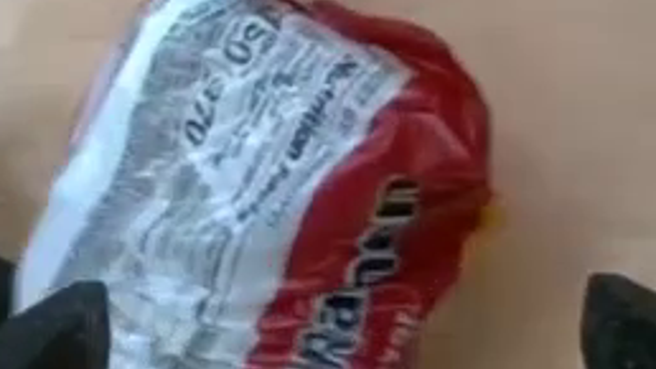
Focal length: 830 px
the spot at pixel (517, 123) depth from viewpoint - 0.163 m
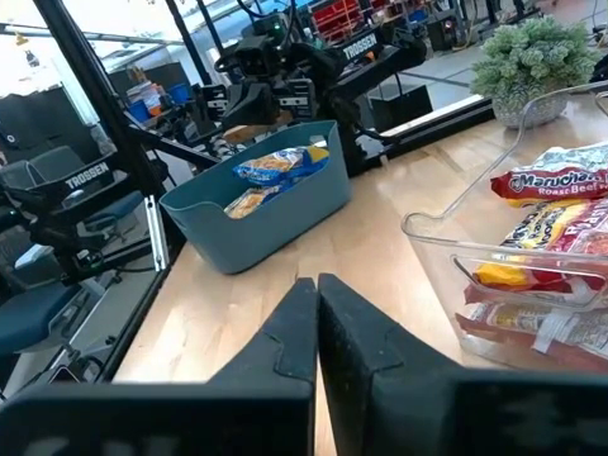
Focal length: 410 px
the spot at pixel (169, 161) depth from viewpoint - 0.796 m
